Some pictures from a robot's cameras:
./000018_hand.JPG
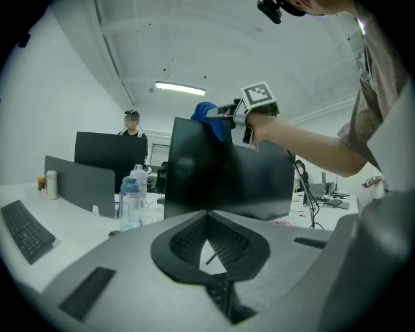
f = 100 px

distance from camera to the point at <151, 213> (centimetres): 51
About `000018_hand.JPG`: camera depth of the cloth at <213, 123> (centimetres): 29
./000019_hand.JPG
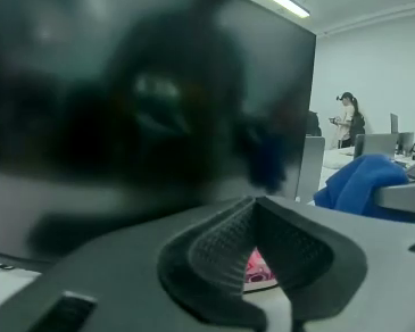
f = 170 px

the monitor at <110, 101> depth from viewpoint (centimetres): 15
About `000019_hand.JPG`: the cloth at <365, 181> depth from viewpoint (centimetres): 16
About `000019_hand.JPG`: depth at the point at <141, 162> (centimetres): 18
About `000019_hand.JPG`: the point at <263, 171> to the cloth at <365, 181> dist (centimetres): 13
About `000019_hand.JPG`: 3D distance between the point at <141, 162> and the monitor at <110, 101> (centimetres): 6
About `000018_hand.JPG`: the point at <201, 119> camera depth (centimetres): 30
